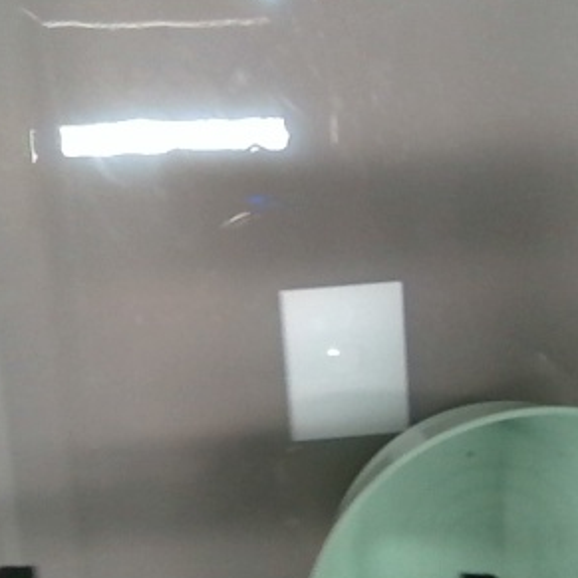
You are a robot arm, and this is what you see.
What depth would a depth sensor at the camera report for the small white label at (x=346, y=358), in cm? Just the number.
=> 23.1
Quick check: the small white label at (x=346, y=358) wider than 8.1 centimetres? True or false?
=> False
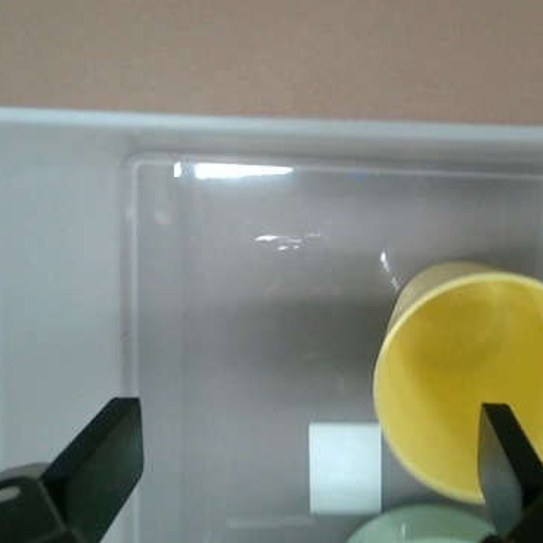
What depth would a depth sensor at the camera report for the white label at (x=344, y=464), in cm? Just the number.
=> 28.3
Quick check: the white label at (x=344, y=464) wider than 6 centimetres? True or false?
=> False
